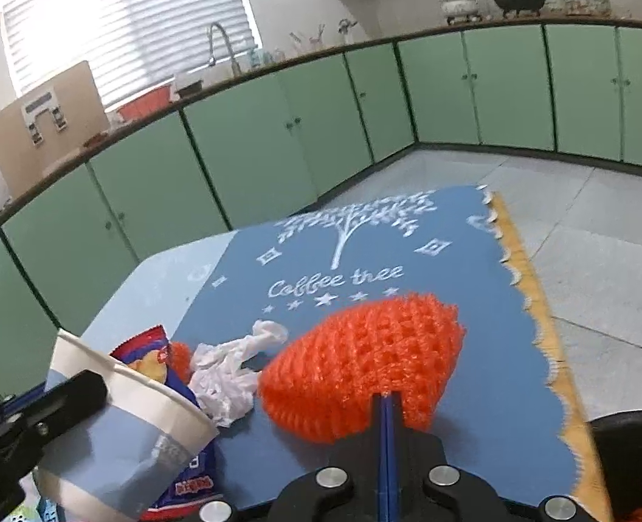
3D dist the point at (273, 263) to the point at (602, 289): 95 cm
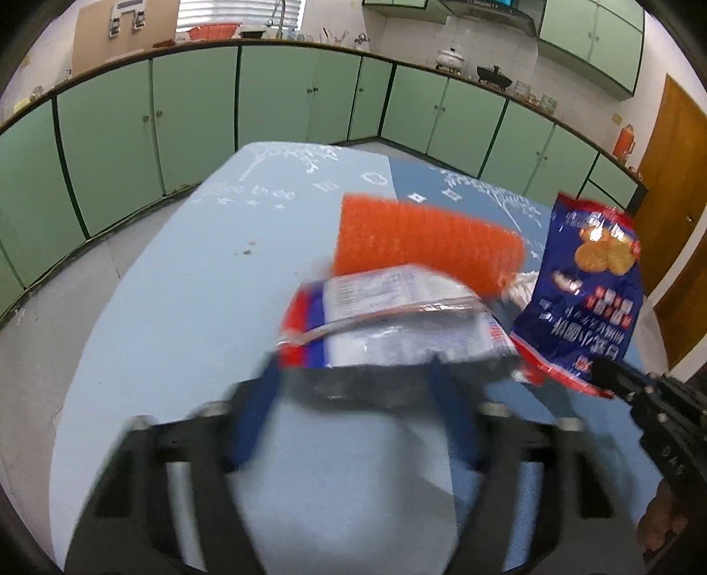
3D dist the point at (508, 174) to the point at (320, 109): 139 cm
